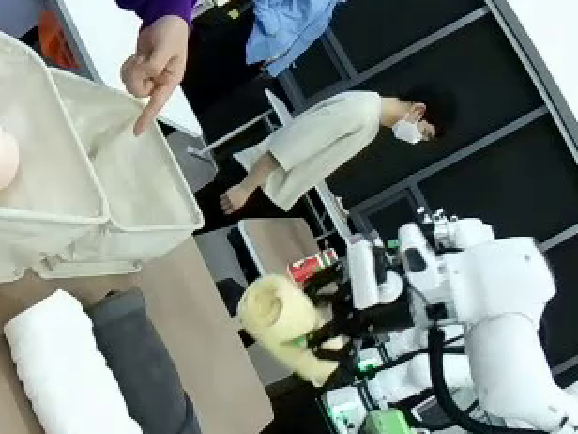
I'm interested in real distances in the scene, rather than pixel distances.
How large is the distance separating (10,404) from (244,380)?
2.078 ft

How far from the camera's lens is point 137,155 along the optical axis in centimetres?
98.5

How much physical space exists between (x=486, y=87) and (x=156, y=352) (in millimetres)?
3948

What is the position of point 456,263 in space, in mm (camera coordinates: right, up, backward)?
(205, -55, -809)

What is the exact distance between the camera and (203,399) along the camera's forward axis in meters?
0.98

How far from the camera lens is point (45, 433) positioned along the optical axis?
0.59 m

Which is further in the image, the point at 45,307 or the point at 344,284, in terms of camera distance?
the point at 344,284

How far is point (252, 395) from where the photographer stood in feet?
3.85

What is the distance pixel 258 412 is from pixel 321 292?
15.33 inches

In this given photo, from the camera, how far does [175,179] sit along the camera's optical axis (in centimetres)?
97.8

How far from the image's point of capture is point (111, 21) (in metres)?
1.53

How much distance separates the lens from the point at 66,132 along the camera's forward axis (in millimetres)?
683

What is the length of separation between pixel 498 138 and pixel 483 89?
33.4cm

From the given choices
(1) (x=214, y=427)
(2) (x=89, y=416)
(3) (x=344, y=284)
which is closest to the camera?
(2) (x=89, y=416)

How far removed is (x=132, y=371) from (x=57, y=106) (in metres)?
0.30

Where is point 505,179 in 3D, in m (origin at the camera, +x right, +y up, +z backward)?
(1.400, 0.245, -4.240)

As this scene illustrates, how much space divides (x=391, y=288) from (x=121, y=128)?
471 mm

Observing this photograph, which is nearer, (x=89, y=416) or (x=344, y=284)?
(x=89, y=416)

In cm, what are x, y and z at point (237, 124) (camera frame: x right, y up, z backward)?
(-32.0, 58.6, -430.7)

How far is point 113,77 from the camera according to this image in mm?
1340

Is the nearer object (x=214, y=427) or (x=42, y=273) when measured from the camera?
(x=42, y=273)

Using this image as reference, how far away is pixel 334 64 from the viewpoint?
4.56 m

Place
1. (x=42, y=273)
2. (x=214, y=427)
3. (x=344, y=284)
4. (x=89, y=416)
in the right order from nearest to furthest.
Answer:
(x=89, y=416)
(x=42, y=273)
(x=344, y=284)
(x=214, y=427)
